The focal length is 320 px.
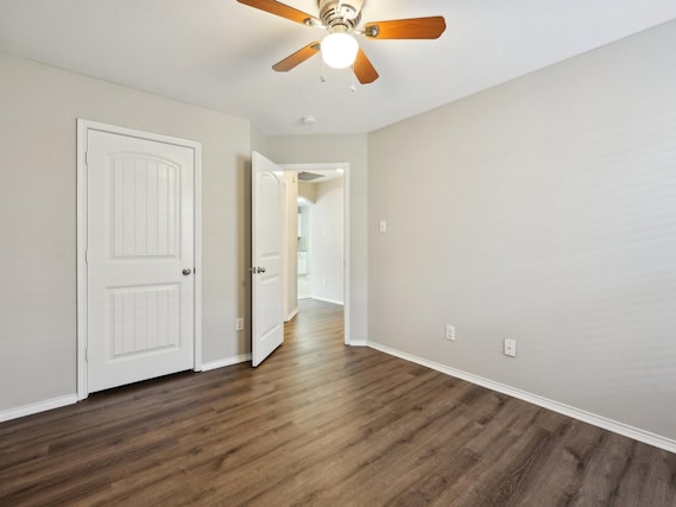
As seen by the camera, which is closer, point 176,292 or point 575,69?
point 575,69

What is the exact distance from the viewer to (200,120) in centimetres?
280

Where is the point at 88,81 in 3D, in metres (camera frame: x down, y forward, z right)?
(-1.25, 2.29, -1.81)

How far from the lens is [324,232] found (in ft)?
21.2

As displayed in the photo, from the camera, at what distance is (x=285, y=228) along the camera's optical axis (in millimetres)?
4590

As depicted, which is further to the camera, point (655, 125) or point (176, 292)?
point (176, 292)

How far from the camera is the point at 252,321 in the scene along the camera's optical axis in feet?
9.77

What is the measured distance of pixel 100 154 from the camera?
2.33 meters

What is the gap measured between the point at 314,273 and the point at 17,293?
494cm

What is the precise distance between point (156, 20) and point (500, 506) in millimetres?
2961

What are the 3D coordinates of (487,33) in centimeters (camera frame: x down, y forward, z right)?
(-127, 185, 87)

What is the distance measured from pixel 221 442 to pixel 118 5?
2.41 meters

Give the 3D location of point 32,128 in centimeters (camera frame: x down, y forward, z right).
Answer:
(-83, 209, -203)

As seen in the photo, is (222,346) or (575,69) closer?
(575,69)

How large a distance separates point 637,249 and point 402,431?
5.77ft

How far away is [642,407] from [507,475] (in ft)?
3.28

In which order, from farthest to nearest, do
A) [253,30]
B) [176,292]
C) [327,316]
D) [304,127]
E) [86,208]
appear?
[327,316], [304,127], [176,292], [86,208], [253,30]

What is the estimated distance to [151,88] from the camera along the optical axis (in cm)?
248

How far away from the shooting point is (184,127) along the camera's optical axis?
2.72 m

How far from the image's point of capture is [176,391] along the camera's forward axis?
2460 millimetres

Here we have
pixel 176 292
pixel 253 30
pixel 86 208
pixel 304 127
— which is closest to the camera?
pixel 253 30

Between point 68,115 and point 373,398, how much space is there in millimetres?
2974

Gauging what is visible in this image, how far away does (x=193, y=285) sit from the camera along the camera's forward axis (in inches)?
109
